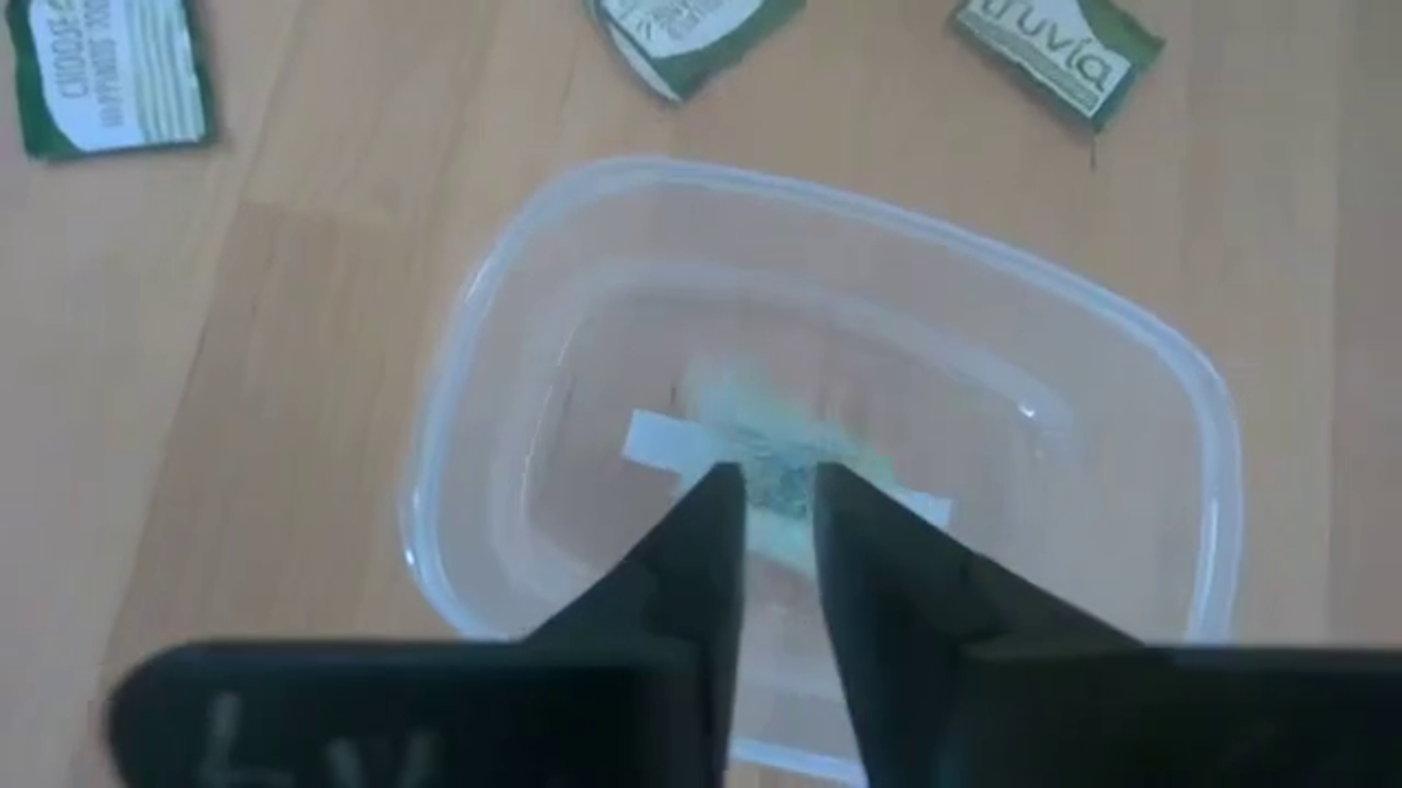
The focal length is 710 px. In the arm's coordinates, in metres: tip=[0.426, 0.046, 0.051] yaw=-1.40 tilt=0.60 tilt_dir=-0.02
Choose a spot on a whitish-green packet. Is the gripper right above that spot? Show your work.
Whitish-green packet: at (110, 53)
Spot straight below the gripper: (715, 527)
Error right in the picture ~ -0.140 m
Error up in the picture ~ 0.105 m
Picture right, in the arm's axes = (cos(yaw), sin(yaw)) = (cos(-1.40), sin(-1.40)) = (0.170, -0.985)
Picture up, in the arm's axes = (-sin(yaw), cos(yaw)) = (0.985, 0.170)
Move = error right * picture right + error up * picture up = -0.140 * (0.170, -0.985) + 0.105 * (0.985, 0.170) = (0.080, 0.156) m
Goal = tip + move = (0.426, 0.046) + (0.080, 0.156) = (0.506, 0.202) m
Distance to move = sqrt(0.080**2 + 0.156**2) = 0.175 m
Lined up (within 0.02 m)? 0.175 >= 0.02, so no
